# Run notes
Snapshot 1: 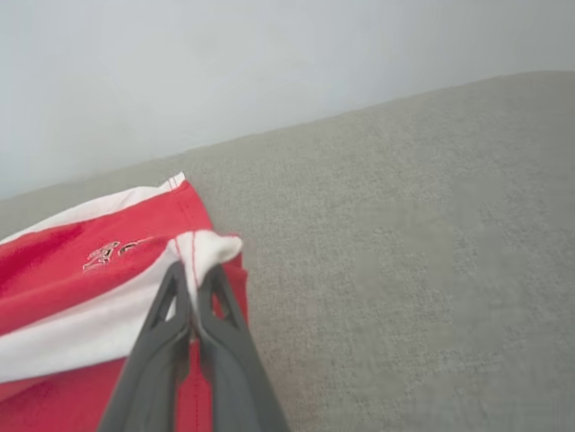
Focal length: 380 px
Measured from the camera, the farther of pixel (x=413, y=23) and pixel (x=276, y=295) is pixel (x=413, y=23).
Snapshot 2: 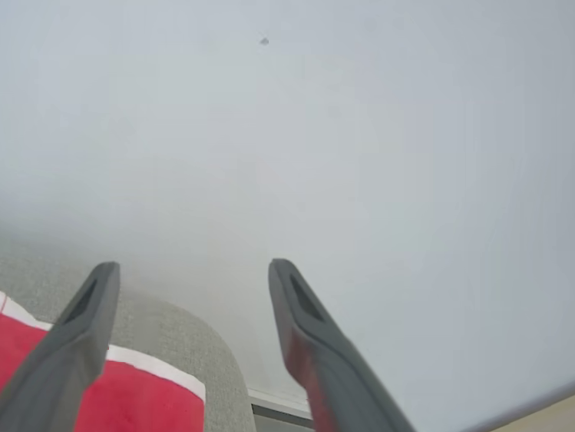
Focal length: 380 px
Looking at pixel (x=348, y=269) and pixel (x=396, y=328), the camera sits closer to pixel (x=348, y=269).
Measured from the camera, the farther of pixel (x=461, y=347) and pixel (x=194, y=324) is pixel (x=461, y=347).
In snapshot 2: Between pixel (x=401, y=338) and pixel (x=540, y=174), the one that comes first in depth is pixel (x=540, y=174).
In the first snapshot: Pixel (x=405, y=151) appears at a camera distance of 33 centimetres.
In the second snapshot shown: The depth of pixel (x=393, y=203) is 45 centimetres.
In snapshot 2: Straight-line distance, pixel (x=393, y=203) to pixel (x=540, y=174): 16 centimetres.
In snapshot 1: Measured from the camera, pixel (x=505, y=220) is 25 centimetres away.
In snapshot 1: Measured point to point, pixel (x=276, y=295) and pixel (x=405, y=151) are 17 centimetres apart.
